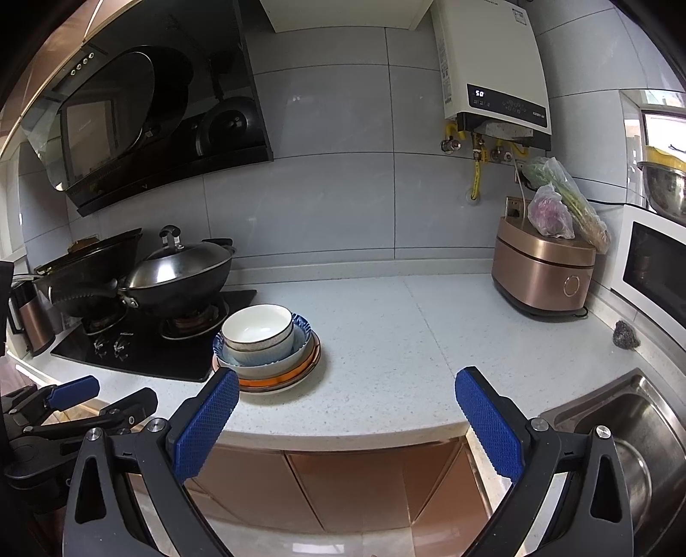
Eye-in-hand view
If I'm looking through this camera, how far away is the blue-patterned bowl (cm)?

42.7 centimeters

How far is the white bowl at x=256, y=327 from me, looking through this camera (cm)?

40.6 centimeters

The copper rice cooker is how far from the camera (cm)?

50.4 centimeters

Find the distance between the spot at x=124, y=299 and the spot at x=532, y=266. [cm]

94.1 centimeters

